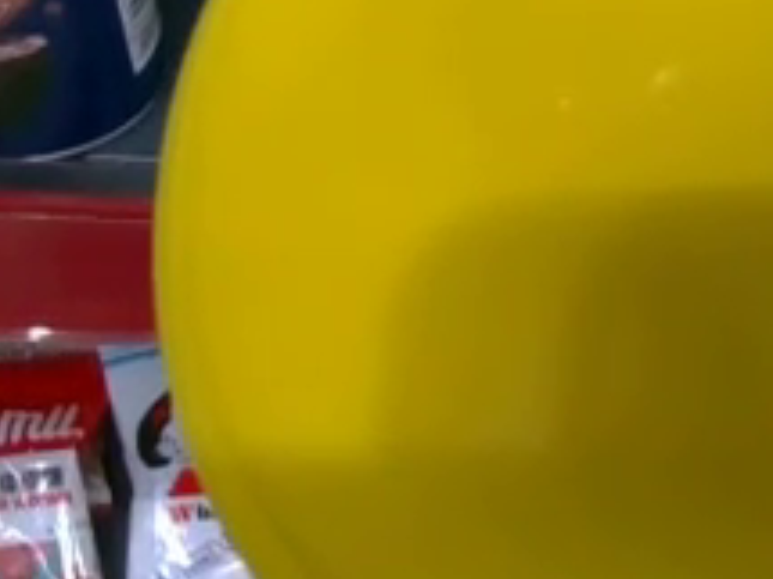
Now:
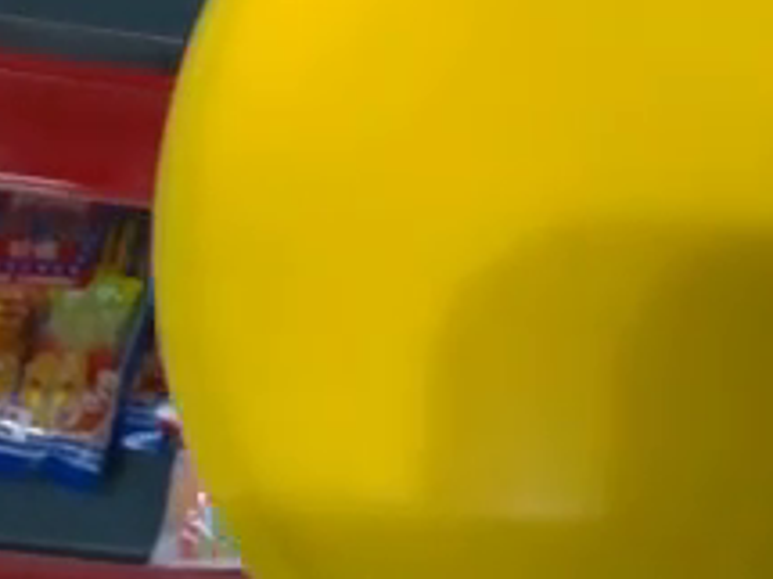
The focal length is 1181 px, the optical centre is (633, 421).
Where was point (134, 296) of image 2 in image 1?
out of view
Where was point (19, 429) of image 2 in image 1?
out of view
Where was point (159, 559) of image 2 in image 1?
out of view
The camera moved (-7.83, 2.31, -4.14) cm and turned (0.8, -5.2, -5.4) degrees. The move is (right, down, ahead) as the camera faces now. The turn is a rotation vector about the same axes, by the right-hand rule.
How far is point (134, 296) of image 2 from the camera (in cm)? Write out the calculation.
In image 1: out of view, so can't triangulate
Estimated depth ≈ 73.5 cm
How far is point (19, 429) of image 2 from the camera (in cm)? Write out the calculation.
In image 1: out of view, so can't triangulate
Estimated depth ≈ 68.8 cm
